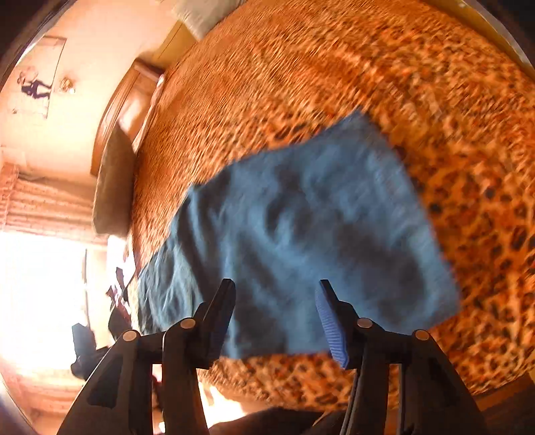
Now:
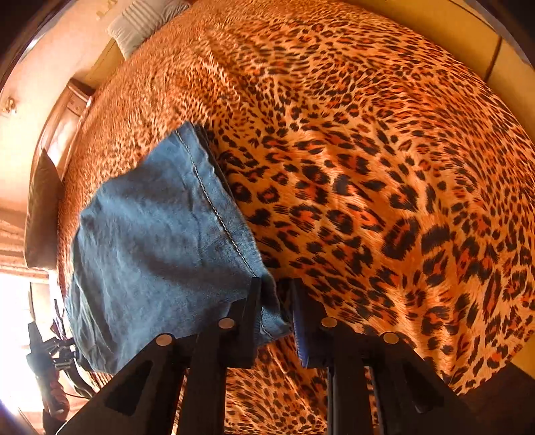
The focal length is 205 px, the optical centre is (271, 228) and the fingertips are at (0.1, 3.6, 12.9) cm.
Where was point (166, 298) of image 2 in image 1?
[341, 285]
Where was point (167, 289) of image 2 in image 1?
[344, 277]
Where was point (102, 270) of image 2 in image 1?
[228, 248]
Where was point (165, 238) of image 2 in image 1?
[336, 223]
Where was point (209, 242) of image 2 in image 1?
[393, 234]
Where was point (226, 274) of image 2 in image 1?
[407, 263]
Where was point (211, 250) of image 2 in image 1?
[394, 241]
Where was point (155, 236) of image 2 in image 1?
[322, 220]
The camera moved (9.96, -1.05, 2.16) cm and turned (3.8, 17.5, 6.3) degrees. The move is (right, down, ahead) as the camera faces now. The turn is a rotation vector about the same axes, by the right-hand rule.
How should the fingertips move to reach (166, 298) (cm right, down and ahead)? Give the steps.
In image 1: (341, 285)
Lens distortion: too large to triangulate
Depth by eye ≈ 15.2 cm
Right of the camera ≈ -9.0 cm
Down from the camera ≈ 6.0 cm
From the fingertips = (right, down, depth) - fingertips = (-9.0, 6.0, 15.2) - (0.1, 3.6, 12.9) = (-9.1, 2.4, 2.3) cm
Between the fingers? no
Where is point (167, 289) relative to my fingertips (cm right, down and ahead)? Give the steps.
In image 1: (344, 277)
Lens distortion: too large to triangulate
Depth by eye ≈ 15.2 cm
Right of the camera ≈ -8.7 cm
Down from the camera ≈ 5.2 cm
From the fingertips = (right, down, depth) - fingertips = (-8.7, 5.2, 15.2) - (0.1, 3.6, 12.9) = (-8.8, 1.6, 2.3) cm
Between the fingers? no
